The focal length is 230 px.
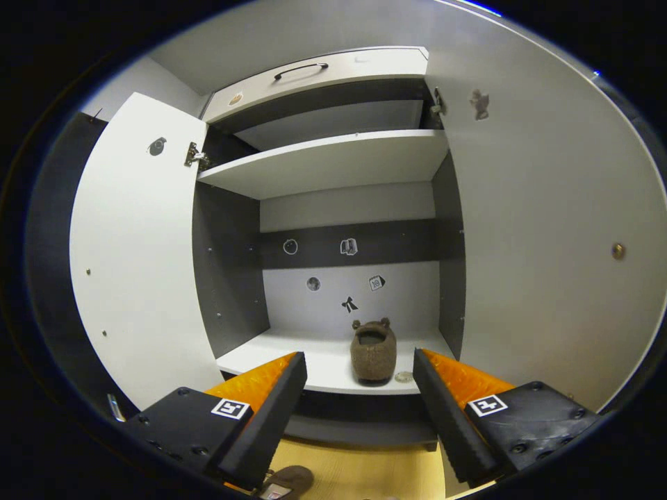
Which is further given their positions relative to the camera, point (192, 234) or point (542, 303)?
point (192, 234)

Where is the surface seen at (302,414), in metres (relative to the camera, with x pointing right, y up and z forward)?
(-0.092, -0.454, 0.394)

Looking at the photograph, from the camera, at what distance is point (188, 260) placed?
36.7 cm

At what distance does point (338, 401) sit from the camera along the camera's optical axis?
44.8cm

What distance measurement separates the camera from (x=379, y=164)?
419mm

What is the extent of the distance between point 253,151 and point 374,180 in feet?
1.328

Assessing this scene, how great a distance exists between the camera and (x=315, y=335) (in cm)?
56.9

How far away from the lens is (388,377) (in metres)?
0.306

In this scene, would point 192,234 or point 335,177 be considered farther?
point 335,177

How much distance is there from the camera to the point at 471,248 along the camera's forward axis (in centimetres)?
24.1

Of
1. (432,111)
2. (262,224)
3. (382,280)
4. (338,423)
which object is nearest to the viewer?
(432,111)

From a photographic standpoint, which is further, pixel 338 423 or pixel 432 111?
pixel 338 423

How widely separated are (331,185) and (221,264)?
1.163 feet

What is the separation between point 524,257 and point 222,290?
1.782ft

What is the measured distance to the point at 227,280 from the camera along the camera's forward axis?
489 millimetres

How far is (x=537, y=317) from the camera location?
103 millimetres

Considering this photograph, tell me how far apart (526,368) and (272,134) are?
72.7 cm

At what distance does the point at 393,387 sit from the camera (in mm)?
280

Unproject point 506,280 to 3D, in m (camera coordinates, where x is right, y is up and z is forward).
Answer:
(0.159, -0.031, 0.157)

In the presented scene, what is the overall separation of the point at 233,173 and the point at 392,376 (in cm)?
54.5

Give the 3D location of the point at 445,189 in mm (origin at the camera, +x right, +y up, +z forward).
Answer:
(221, 140, 387)

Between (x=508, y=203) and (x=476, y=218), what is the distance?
0.246 ft

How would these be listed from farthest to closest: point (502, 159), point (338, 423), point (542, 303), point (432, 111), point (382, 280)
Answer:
point (382, 280)
point (338, 423)
point (432, 111)
point (502, 159)
point (542, 303)
